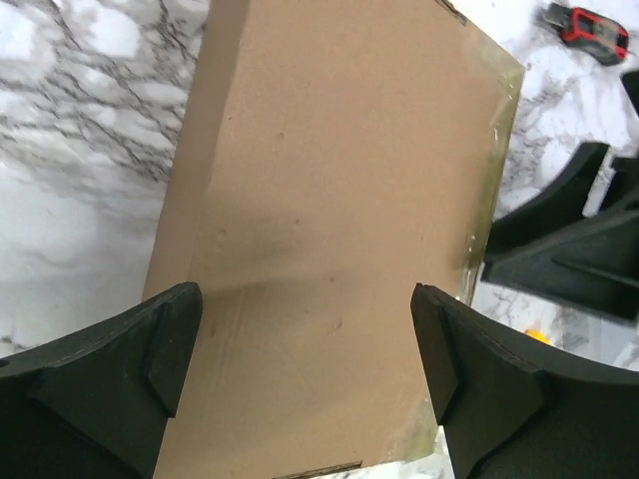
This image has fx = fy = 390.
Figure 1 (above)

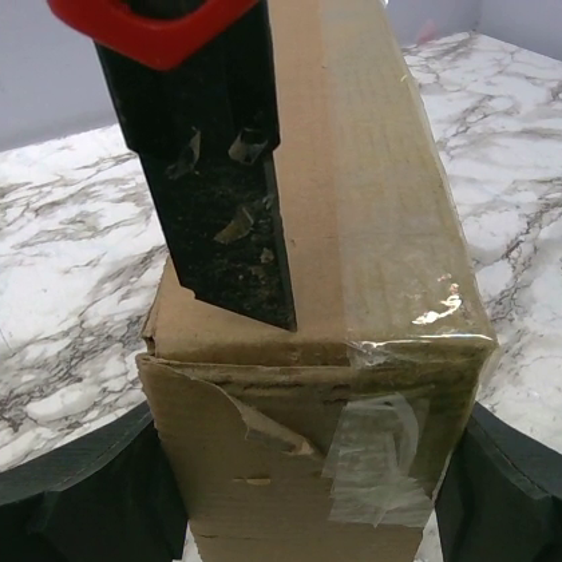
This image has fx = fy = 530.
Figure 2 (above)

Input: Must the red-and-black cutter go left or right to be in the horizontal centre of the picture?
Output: right
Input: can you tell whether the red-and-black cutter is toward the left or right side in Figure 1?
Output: right
